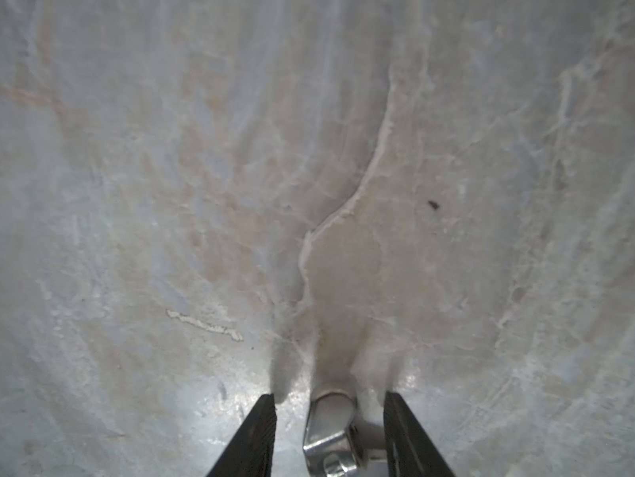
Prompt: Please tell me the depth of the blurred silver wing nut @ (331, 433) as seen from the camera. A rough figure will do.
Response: It's 0.09 m away.

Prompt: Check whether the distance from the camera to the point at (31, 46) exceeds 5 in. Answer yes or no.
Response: no

